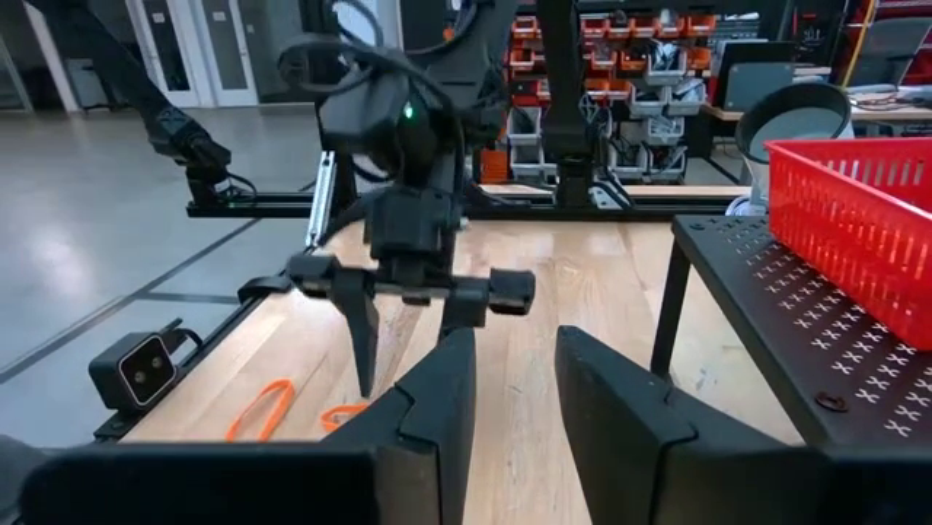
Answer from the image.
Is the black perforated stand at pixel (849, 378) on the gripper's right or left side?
right

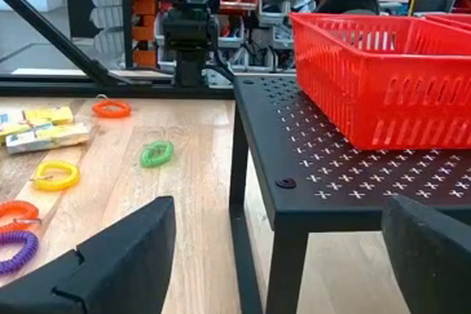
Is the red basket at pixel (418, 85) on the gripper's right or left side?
right

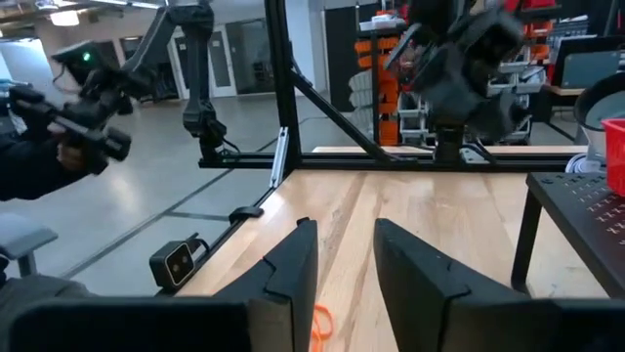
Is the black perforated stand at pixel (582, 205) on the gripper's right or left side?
right

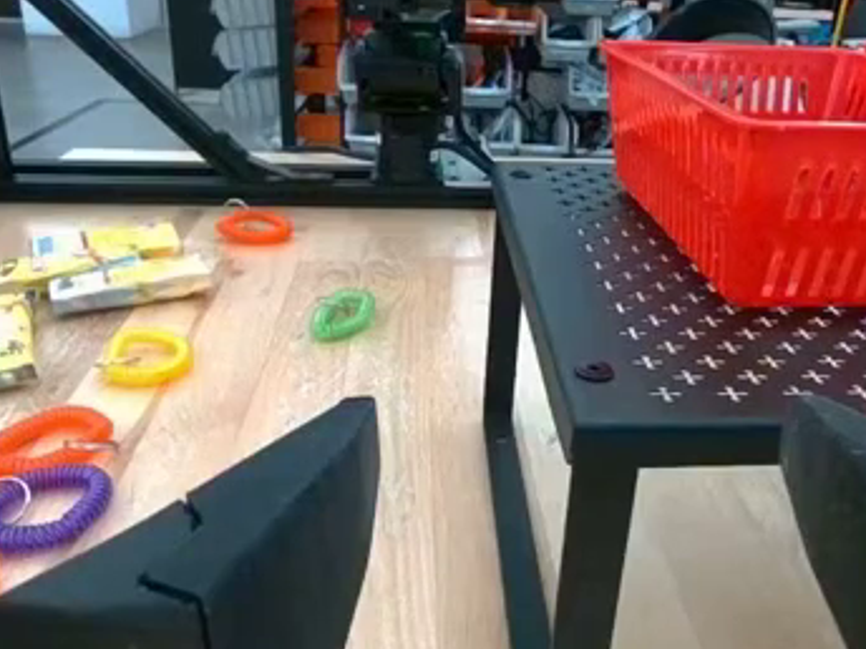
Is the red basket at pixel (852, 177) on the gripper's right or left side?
right

